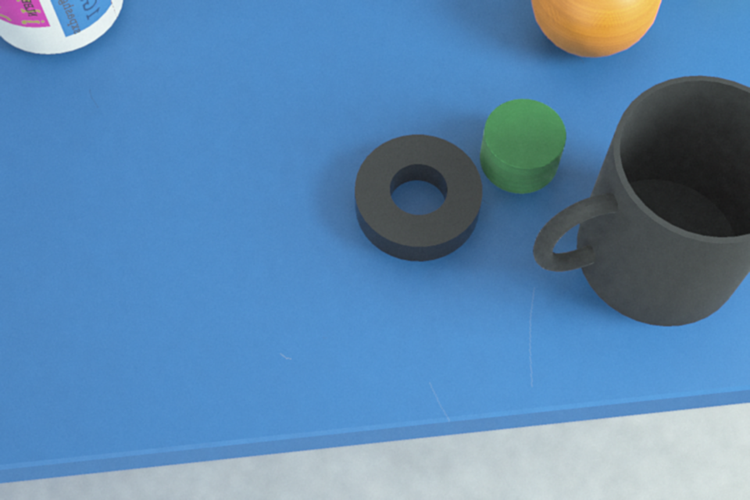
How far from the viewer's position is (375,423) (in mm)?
560

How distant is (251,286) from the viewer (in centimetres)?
59.3

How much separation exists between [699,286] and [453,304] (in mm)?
130

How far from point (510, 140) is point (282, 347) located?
0.169 meters

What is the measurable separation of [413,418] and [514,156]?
0.153 meters

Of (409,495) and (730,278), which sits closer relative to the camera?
(730,278)

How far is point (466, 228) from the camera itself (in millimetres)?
588

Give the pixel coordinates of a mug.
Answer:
[683,187]

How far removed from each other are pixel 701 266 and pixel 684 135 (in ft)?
0.300

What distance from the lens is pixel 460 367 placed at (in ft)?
1.881

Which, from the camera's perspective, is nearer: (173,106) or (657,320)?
(657,320)

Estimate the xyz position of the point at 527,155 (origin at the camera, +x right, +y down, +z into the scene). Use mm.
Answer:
(84, -52, 596)

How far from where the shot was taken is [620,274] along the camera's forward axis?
21.85 inches

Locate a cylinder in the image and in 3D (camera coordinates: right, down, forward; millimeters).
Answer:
(522, 145), at (81, -57, 598)

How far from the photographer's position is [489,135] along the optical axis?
60.1 centimetres

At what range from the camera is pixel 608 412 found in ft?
1.907

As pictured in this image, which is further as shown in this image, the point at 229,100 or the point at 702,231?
the point at 229,100

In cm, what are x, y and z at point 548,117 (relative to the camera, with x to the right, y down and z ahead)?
(9.7, -7.4, 60.6)

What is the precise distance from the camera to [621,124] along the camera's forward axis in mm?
518
